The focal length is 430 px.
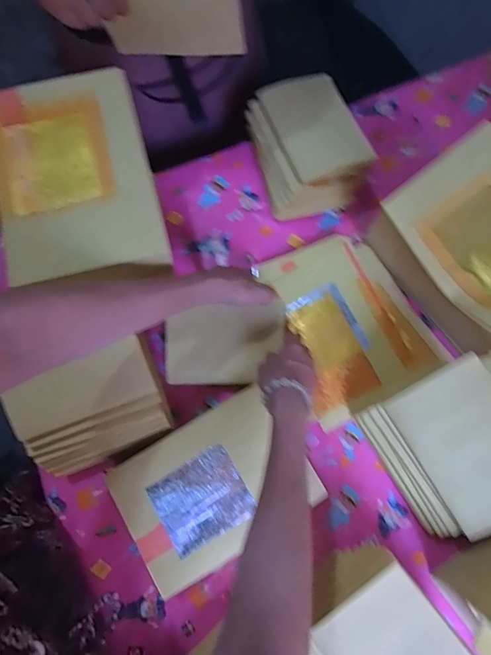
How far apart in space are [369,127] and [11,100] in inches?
20.10

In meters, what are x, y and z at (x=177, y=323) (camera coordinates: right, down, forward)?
(-0.093, -0.006, 0.591)

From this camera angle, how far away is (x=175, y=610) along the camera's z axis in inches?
21.69

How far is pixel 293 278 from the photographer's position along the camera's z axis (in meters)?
0.629

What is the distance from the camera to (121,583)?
1.813 feet

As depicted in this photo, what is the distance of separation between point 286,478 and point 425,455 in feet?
0.585

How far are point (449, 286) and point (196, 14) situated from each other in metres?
0.419

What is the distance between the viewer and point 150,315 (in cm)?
41.2

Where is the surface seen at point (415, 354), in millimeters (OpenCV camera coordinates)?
(241, 38, 610)

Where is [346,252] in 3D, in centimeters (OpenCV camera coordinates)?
(14.5, -10.8, 61.7)

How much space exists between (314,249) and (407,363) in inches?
8.33

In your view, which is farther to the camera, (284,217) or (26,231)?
(284,217)

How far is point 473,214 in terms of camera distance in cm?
48.5

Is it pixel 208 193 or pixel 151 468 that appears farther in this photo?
pixel 208 193

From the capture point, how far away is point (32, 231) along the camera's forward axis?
1.532ft

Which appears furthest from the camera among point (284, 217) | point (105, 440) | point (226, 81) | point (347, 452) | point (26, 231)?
point (226, 81)

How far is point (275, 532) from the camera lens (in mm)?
353

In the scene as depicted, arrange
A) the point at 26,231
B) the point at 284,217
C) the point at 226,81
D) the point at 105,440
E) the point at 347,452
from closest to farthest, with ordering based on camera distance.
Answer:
1. the point at 26,231
2. the point at 105,440
3. the point at 347,452
4. the point at 284,217
5. the point at 226,81

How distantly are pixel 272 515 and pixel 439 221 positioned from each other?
36.3 centimetres

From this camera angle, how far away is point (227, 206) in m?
0.667

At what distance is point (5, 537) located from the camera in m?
0.441

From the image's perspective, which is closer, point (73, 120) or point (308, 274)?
point (73, 120)

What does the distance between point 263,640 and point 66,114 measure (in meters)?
0.520
